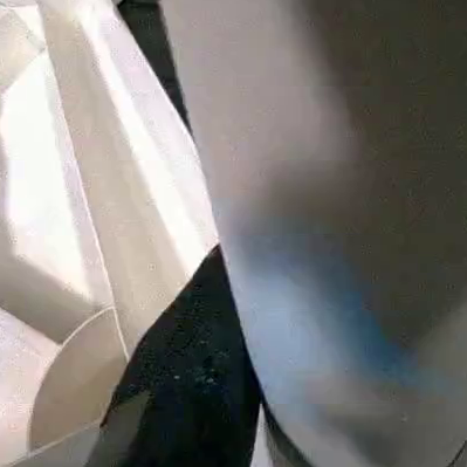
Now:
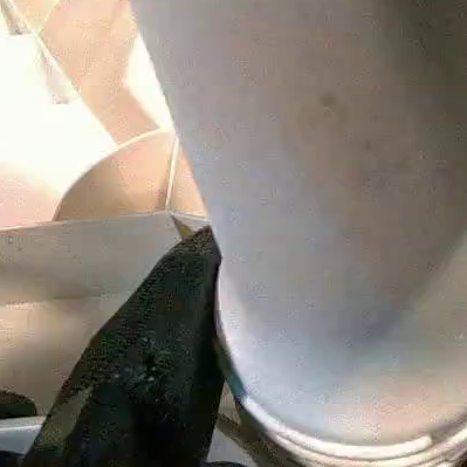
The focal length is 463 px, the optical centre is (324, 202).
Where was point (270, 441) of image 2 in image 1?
out of view
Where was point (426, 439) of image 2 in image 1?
out of view
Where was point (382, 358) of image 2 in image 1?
out of view
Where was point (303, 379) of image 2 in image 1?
out of view
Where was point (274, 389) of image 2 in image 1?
out of view
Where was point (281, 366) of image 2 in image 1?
out of view
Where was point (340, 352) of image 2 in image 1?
out of view
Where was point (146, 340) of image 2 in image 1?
on the gripper
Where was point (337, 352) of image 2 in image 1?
out of view
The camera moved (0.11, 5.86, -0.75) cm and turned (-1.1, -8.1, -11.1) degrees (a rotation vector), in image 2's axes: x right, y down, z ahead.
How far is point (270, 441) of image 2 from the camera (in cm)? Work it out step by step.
In image 1: out of view, so can't triangulate
Depth ≈ 8.1 cm
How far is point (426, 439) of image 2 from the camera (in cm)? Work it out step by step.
In image 1: out of view, so can't triangulate
Depth ≈ 7.5 cm
